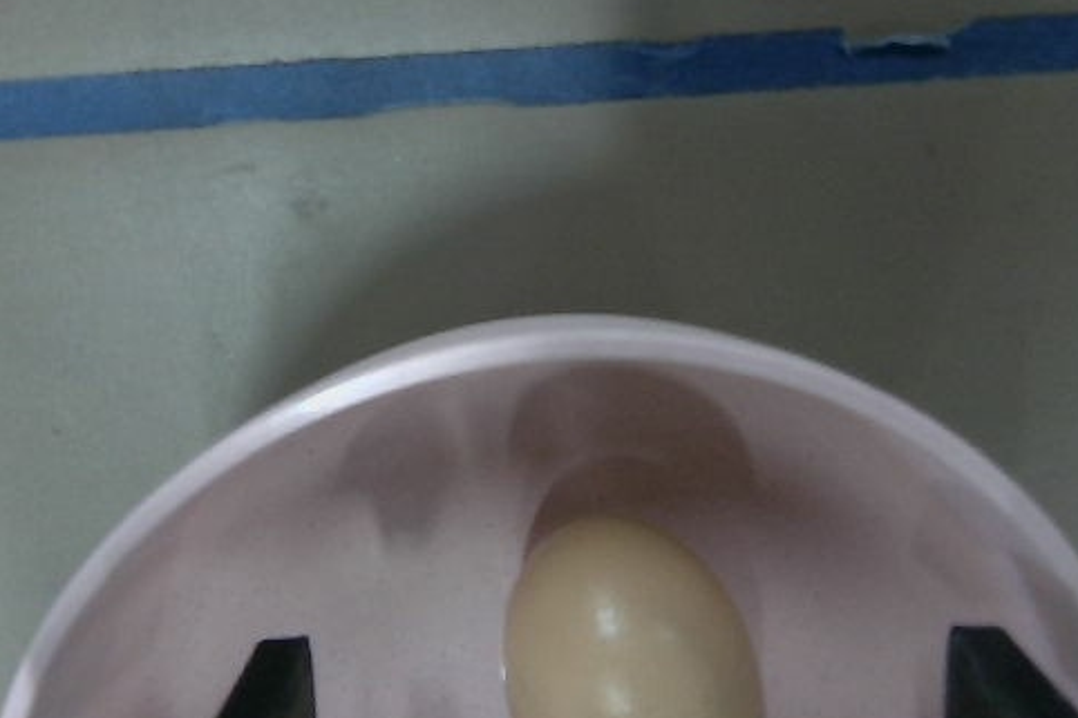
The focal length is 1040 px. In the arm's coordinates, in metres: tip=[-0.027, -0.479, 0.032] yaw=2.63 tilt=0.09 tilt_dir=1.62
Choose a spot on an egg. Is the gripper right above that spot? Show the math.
Egg: pixel (629, 669)
Where the gripper would land: (615, 639)
Offset right in the picture ~ 0.002 m
Offset up in the picture ~ -0.006 m
Picture right, in the arm's axes = (cos(yaw), sin(yaw)) = (cos(2.63), sin(2.63)) = (-0.872, 0.490)
Picture up, in the arm's axes = (-sin(yaw), cos(yaw)) = (-0.490, -0.872)
Move = offset right * picture right + offset up * picture up = 0.002 * (-0.872, 0.490) + (-0.006) * (-0.490, -0.872) = (0.001, 0.006) m
Goal = tip + move = (-0.027, -0.479) + (0.001, 0.006) = (-0.026, -0.473) m
Distance to move = sqrt(0.001**2 + 0.006**2) = 0.006 m
Lined up (within 0.02 m)? 0.006 < 0.02, so yes
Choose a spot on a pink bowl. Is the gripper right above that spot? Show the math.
Pink bowl: pixel (379, 513)
Where the gripper would land: (615, 639)
Offset right in the picture ~ -0.040 m
Offset up in the picture ~ 0.014 m
Picture right, in the arm's axes = (cos(yaw), sin(yaw)) = (cos(2.63), sin(2.63)) = (-0.872, 0.490)
Picture up, in the arm's axes = (-sin(yaw), cos(yaw)) = (-0.490, -0.872)
Move = offset right * picture right + offset up * picture up = -0.040 * (-0.872, 0.490) + 0.014 * (-0.490, -0.872) = (0.028, -0.032) m
Goal = tip + move = (-0.027, -0.479) + (0.028, -0.032) = (0.001, -0.511) m
Distance to move = sqrt(0.028**2 + (-0.032)**2) = 0.043 m
Lined up (within 0.02 m)? 0.043 >= 0.02, so no
